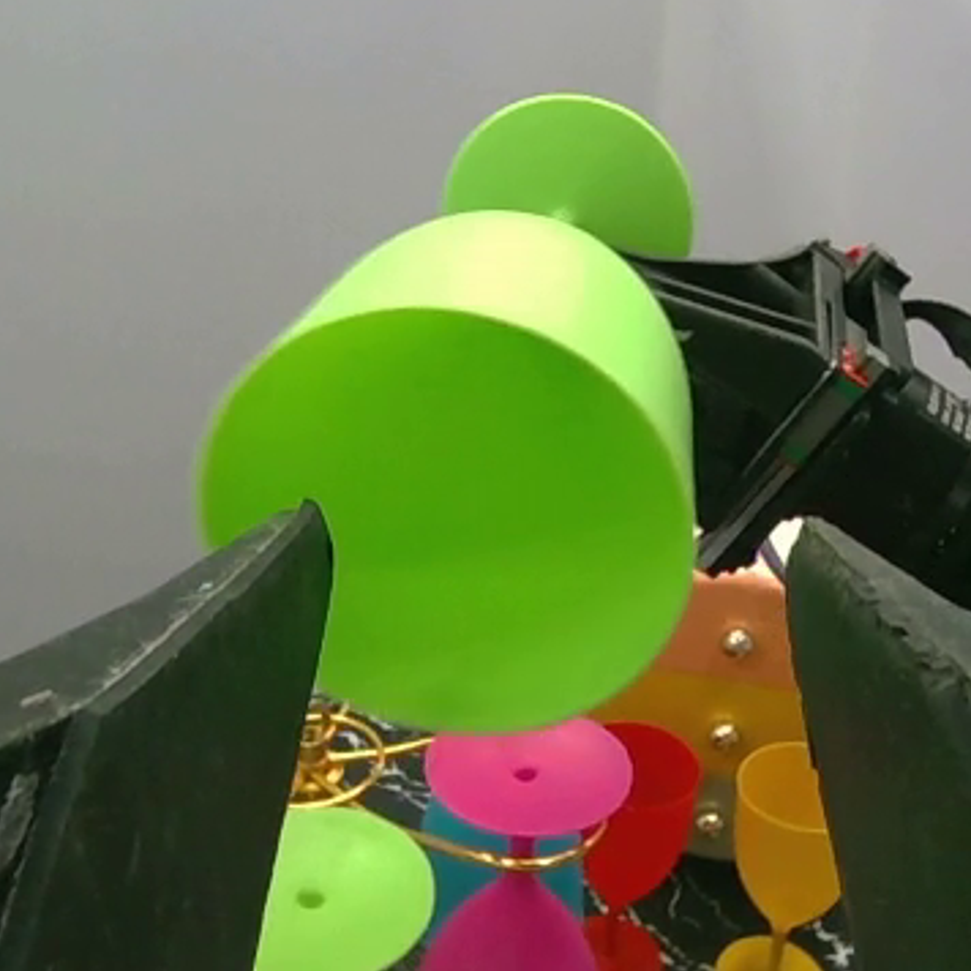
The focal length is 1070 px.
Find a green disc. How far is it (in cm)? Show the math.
Position in the image: (574, 159)
Opposite edges: (464, 142), (688, 192)
Apparent size = sqrt((688 - 464)^2 + (192 - 142)^2) = 230 px
Actual size: about 6.4 cm
Depth = focal length * actual size / apparent size = 1070 * 6.4 / 230 = 29.8 cm
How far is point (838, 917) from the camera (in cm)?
76.7
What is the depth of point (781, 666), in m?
0.726
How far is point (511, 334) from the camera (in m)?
0.155
